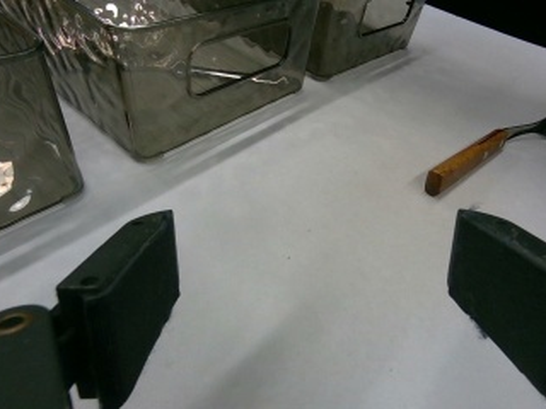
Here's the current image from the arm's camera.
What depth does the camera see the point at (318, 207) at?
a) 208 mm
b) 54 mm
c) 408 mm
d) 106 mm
a
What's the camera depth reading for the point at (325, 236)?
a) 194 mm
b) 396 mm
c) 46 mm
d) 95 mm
a
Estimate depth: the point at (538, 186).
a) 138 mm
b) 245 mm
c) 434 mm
b
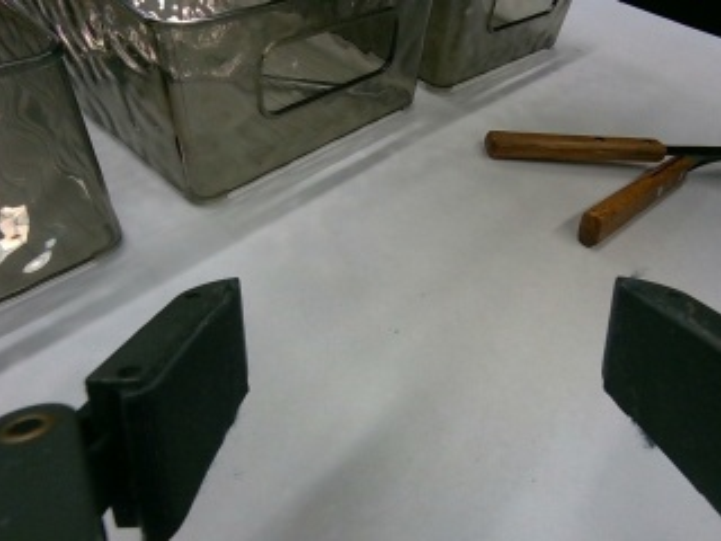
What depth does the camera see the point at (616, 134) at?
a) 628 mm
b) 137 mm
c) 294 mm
c
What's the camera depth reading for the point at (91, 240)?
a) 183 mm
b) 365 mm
a
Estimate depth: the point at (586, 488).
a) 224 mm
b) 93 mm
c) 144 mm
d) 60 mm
c
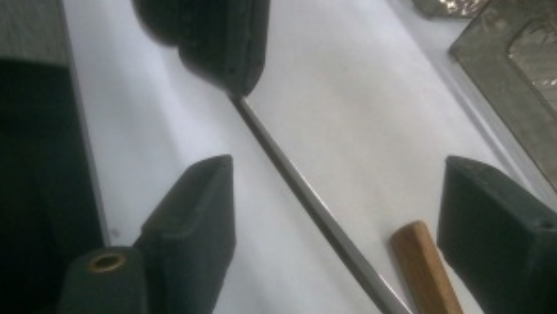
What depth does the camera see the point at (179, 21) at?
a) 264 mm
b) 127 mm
b
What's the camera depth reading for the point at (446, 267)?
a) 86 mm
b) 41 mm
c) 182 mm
c
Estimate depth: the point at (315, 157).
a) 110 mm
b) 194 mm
b
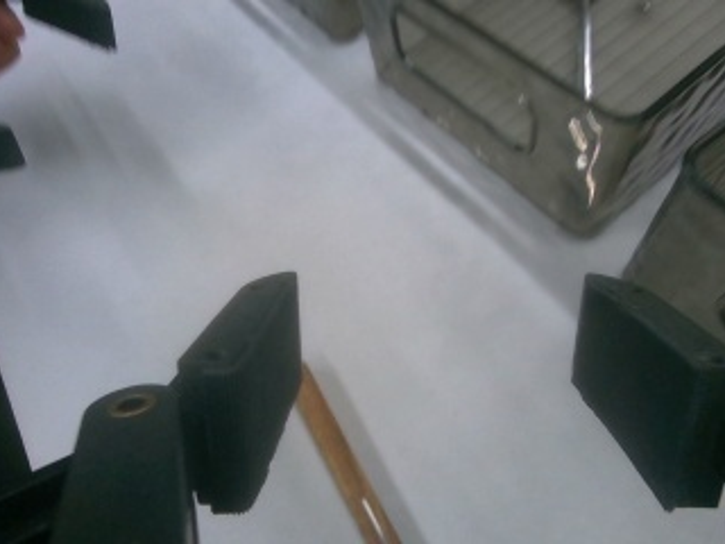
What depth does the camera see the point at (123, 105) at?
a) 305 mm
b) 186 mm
a
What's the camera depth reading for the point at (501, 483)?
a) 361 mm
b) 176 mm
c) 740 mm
b
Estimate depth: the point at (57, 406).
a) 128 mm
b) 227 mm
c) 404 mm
b
